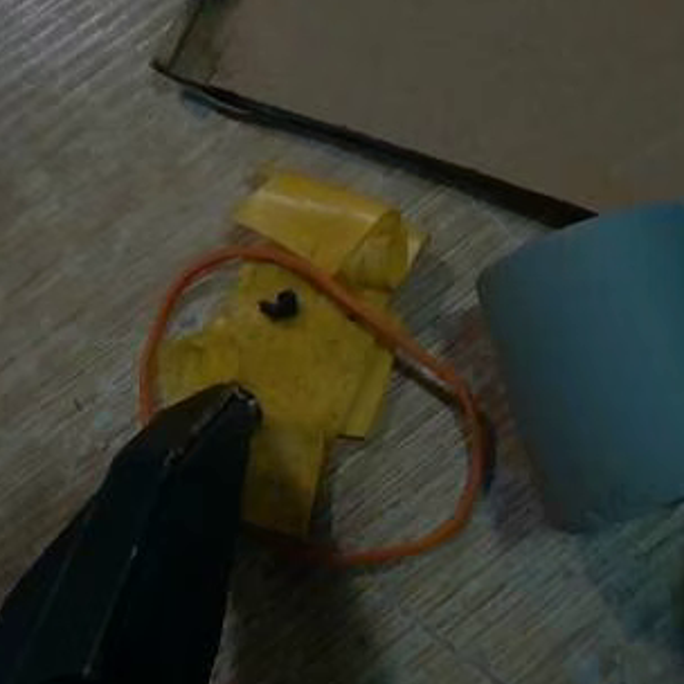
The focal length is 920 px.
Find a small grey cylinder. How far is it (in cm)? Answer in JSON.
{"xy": [640, 403], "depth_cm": 10.0}
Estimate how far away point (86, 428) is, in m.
0.126
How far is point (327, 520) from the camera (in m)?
0.122
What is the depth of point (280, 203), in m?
0.127
